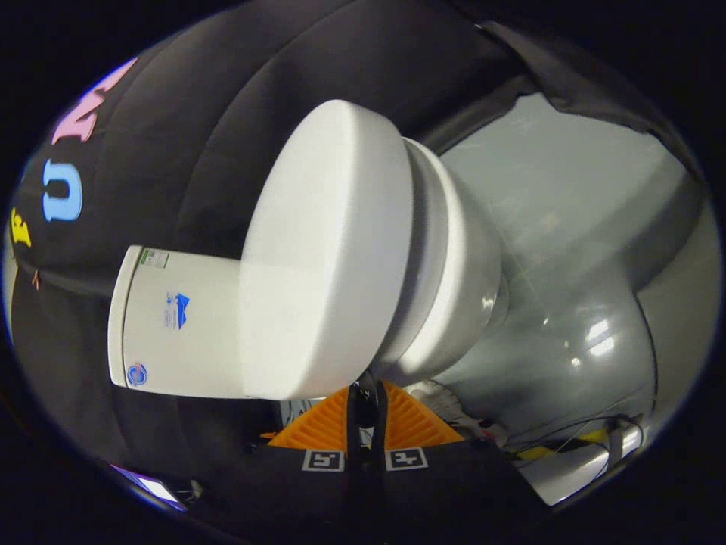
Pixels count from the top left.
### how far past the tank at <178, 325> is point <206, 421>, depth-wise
~45.8 centimetres

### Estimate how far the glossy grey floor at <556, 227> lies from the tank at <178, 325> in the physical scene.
~61.3 centimetres

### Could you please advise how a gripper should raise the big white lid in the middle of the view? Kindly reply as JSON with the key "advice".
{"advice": "Hold the free edge of the lid gently, lift it slowly around its hinge, and do not let it drop."}

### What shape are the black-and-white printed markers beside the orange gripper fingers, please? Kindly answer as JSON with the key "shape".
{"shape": "square"}

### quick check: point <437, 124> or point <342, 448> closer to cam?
point <342, 448>

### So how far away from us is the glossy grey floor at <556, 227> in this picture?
~23.6 centimetres

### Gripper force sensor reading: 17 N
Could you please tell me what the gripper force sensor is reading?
The gripper force sensor is reading 17 N.

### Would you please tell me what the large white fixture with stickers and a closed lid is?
A toilet

